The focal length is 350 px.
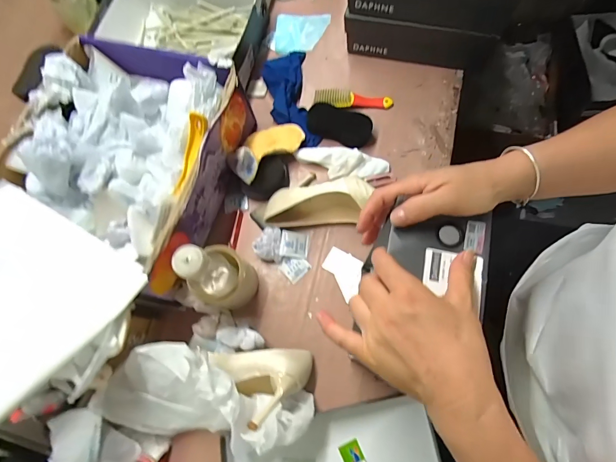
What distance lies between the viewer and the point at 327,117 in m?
0.703

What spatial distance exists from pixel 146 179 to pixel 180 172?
0.067m

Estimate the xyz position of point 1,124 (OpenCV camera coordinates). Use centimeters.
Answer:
(-62.4, -21.9, 79.9)

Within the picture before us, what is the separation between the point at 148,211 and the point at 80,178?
0.109 meters

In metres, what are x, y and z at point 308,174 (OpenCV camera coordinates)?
(0.003, -0.108, 0.679)

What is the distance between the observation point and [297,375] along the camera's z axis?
0.523 meters

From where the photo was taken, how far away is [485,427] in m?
0.216

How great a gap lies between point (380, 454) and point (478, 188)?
0.425m

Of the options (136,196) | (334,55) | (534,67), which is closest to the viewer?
(136,196)

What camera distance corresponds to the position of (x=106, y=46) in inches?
26.08

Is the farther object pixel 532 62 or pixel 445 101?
pixel 532 62

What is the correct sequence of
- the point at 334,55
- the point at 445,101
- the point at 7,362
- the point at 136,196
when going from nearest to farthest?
the point at 7,362, the point at 136,196, the point at 445,101, the point at 334,55

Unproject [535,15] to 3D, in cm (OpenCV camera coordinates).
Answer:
(67.5, -63.9, 98.5)

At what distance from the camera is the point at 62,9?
0.827 m

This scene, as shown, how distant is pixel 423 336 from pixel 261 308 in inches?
15.92

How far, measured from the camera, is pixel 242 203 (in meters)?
0.678

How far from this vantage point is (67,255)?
529 millimetres

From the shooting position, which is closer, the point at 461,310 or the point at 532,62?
the point at 461,310

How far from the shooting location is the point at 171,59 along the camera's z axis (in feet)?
2.089

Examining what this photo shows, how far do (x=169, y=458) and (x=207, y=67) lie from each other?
0.615 m

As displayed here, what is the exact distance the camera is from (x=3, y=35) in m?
0.799

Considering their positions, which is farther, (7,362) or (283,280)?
(283,280)

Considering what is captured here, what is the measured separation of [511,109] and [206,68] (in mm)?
954
